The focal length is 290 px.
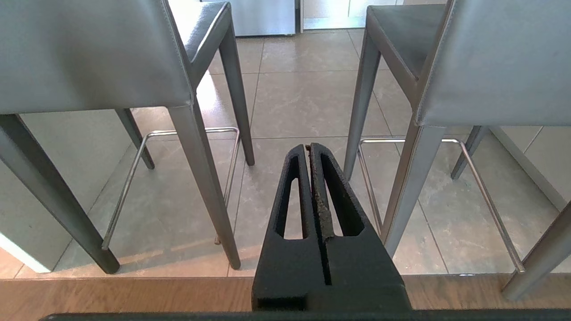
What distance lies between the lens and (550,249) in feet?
1.972

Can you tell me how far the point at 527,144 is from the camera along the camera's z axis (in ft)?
3.177

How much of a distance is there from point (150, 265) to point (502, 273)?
1.007 m

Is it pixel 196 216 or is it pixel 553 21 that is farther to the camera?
pixel 196 216

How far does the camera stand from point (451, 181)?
1.048m

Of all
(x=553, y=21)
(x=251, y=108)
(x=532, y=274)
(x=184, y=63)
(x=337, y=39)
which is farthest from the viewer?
(x=337, y=39)

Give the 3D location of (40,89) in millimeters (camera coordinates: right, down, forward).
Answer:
(-372, -109, 426)

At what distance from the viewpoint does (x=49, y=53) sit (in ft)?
1.274

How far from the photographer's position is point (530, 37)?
1.017 feet

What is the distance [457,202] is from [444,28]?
32.41 inches

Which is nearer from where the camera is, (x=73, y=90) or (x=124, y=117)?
(x=73, y=90)

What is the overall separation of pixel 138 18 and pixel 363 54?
54.8cm

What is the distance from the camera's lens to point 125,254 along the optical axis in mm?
868

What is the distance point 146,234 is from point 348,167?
2.318 feet

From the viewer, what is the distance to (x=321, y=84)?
1576mm

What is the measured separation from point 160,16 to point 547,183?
1.168 metres

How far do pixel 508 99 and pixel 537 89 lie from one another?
31 mm

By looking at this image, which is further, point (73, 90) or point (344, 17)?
point (344, 17)

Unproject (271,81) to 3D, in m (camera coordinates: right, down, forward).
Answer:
(-0.094, -0.456, 1.624)

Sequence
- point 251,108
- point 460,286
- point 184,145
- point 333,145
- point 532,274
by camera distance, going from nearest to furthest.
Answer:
point 184,145 → point 532,274 → point 460,286 → point 333,145 → point 251,108

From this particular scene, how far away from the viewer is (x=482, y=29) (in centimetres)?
30.7

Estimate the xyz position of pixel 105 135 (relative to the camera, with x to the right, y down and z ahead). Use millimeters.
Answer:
(-696, -100, 1081)

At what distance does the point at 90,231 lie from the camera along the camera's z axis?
0.708 meters
